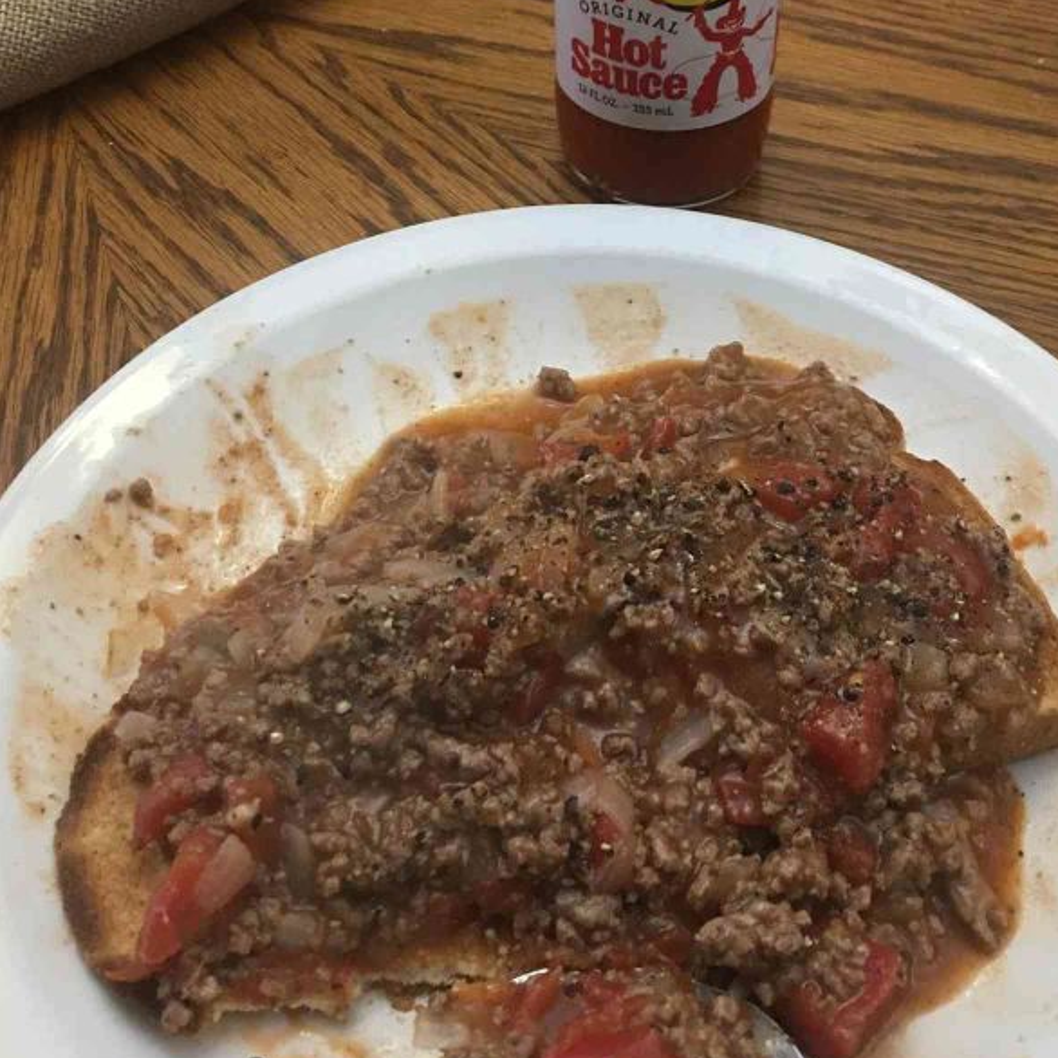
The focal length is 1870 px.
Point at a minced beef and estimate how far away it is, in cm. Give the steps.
Pixel: (616, 701)
Edges: (132, 759), (1035, 658)
Apparent size = sqrt((1035 - 132)^2 + (759 - 658)^2) = 909 px
True size ≈ 17.3 cm
Depth = focal length * true size / apparent size = 1870 * 17.3 / 909 = 35.6 cm
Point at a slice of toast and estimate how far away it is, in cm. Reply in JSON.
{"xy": [129, 869], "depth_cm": 34.7}
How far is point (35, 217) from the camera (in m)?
0.50
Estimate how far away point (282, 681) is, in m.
0.36
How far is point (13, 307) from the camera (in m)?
0.47
